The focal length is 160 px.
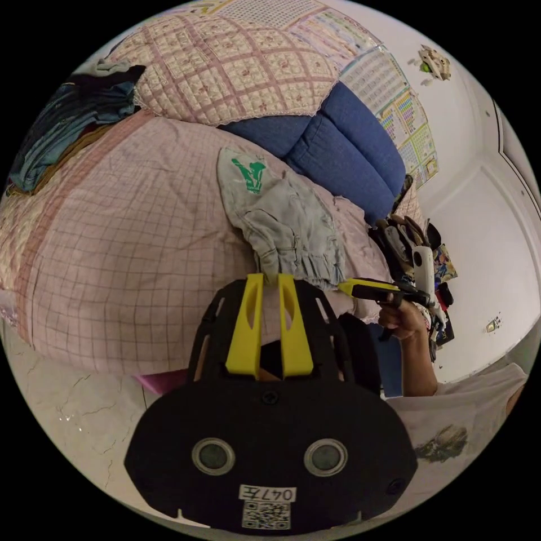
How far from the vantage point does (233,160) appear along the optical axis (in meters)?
1.043

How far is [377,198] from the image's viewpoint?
7.992 feet

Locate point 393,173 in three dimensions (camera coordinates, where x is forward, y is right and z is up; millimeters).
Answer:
(2210, 2378, 2049)

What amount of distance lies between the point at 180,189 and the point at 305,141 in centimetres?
181.3

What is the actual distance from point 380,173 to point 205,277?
131.24 inches

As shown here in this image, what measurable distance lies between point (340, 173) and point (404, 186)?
2433 millimetres

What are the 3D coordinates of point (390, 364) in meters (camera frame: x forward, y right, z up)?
(3.014, 2.966, -2.273)

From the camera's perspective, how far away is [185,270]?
1.655 ft

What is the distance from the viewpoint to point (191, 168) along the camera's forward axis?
2.457ft

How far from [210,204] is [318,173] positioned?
183.8 cm

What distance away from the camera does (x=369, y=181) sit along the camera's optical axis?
2.133 m

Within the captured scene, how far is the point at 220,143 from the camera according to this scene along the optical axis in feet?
3.489

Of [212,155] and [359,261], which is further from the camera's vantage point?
[359,261]

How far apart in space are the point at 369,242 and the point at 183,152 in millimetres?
2602

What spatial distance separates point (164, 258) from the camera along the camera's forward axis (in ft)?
1.561

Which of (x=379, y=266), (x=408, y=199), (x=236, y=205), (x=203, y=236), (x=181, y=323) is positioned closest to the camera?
(x=181, y=323)

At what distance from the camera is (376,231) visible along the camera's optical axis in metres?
2.439

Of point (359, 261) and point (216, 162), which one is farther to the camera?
point (359, 261)

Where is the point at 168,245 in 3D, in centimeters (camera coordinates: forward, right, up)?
(50.3, -39.4, 11.4)

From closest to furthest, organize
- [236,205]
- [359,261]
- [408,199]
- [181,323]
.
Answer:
[181,323] < [236,205] < [359,261] < [408,199]

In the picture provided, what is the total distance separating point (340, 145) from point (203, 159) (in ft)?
6.231

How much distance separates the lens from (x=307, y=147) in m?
1.611

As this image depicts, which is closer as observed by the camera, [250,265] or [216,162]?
[250,265]
